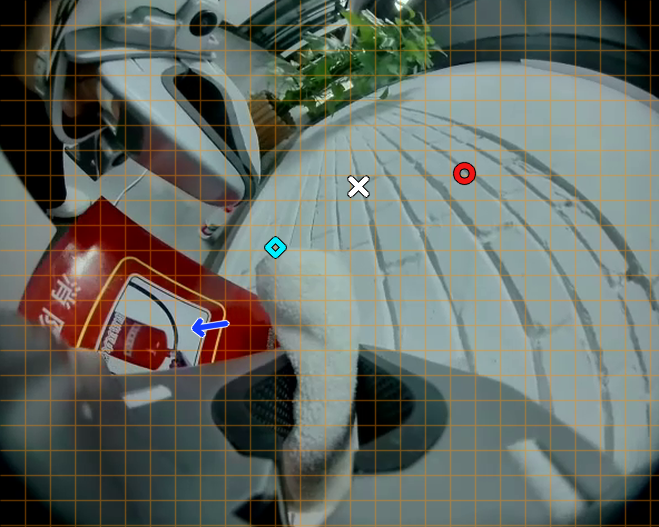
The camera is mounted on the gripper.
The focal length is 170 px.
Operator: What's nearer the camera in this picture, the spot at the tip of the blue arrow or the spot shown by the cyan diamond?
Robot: The spot at the tip of the blue arrow.
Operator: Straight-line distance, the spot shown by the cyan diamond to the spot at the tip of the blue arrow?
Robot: Approximately 34.0 centimeters.
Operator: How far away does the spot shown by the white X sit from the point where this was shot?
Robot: Approximately 36.2 centimeters.
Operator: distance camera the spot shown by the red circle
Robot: Approximately 21.3 centimeters.
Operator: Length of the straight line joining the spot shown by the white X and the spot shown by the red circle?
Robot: Approximately 21.9 centimeters.
